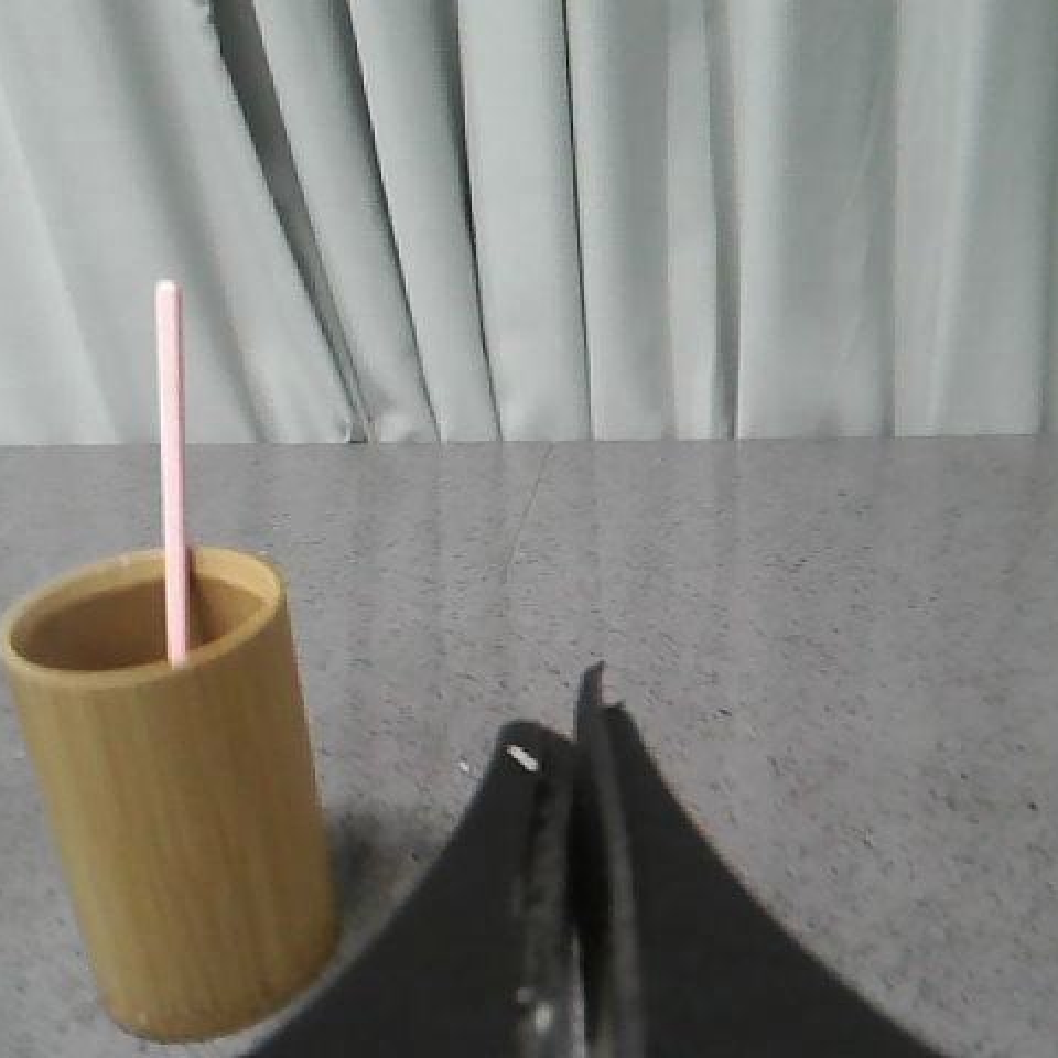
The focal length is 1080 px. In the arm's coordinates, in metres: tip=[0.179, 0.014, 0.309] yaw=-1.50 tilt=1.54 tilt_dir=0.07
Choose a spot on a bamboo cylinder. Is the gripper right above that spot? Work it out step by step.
Bamboo cylinder: at (175, 772)
Spot straight below the gripper: below the picture
Error right in the picture ~ -0.119 m
Error up in the picture ~ 0.157 m
Picture right, in the arm's axes = (cos(yaw), sin(yaw)) = (cos(-1.50), sin(-1.50)) = (0.071, -0.997)
Picture up, in the arm's axes = (-sin(yaw), cos(yaw)) = (0.997, 0.071)
Move = error right * picture right + error up * picture up = -0.119 * (0.071, -0.997) + 0.157 * (0.997, 0.071) = (0.148, 0.130) m
Goal = tip + move = (0.179, 0.014) + (0.148, 0.130) = (0.327, 0.144) m
Length of the move = sqrt(0.148**2 + 0.130**2) = 0.197 m
Lined up (within 0.02 m)? 0.197 >= 0.02, so no
